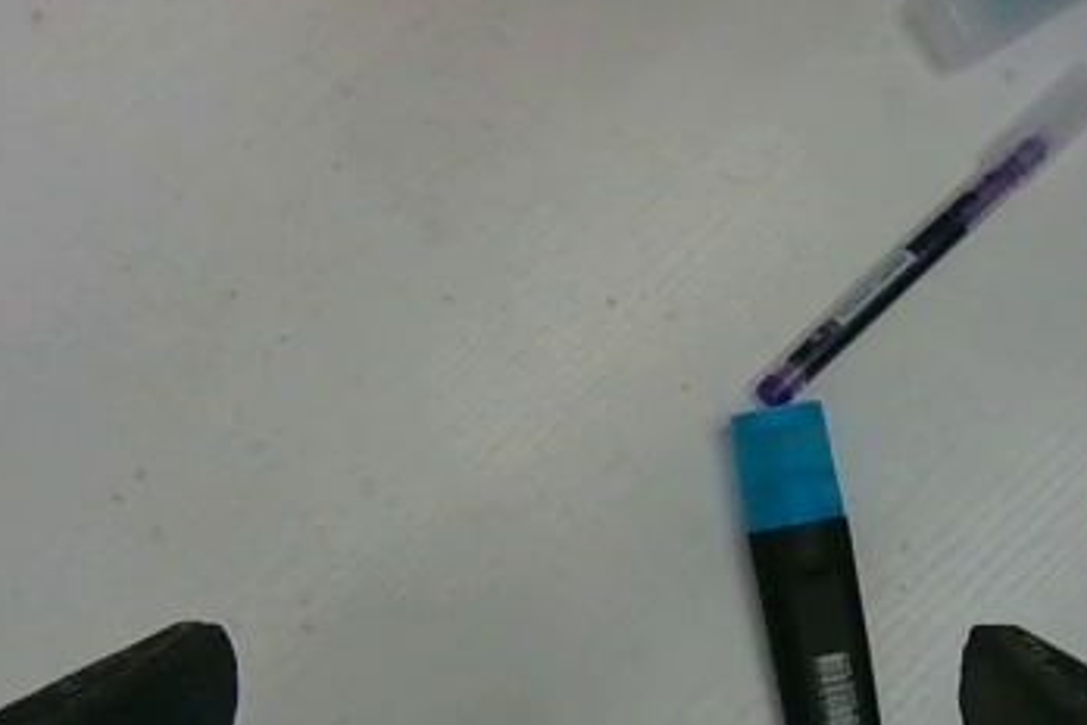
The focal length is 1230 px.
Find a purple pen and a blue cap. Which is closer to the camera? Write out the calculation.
Purple pen: at (1072, 107), depth ≈ 35.8 cm
Blue cap: at (788, 470), depth ≈ 32.2 cm
Compare the depths: 32.2 < 35.8
Closer to the camera: blue cap
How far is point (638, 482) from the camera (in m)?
0.331
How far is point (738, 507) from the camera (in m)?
0.334
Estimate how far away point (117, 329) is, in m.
0.316
